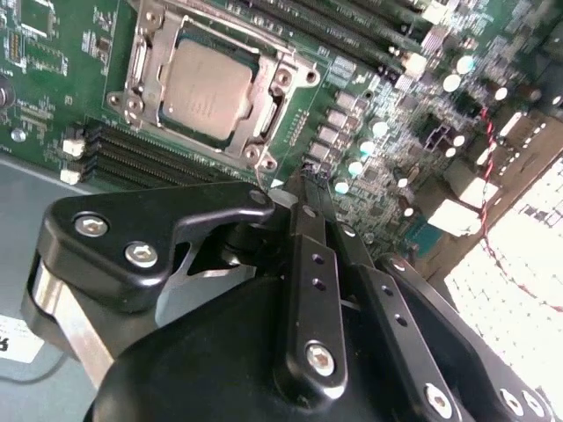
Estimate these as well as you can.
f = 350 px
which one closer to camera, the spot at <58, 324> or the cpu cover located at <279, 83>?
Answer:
The spot at <58, 324>.
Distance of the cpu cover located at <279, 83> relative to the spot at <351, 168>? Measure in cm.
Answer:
6.2 cm.
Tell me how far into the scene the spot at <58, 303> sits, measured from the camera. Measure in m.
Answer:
0.072 m.
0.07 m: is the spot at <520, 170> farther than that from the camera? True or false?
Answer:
True.
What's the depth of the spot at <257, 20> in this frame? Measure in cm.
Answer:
16.7 cm.
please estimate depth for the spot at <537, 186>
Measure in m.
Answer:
0.165 m.
